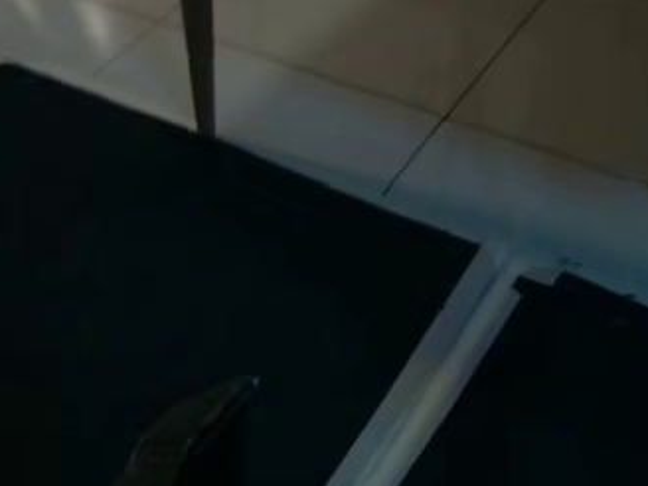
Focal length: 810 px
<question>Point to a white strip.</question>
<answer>(x=382, y=457)</answer>
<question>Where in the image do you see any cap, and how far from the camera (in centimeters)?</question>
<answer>Not found</answer>
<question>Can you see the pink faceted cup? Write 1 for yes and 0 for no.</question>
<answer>0</answer>
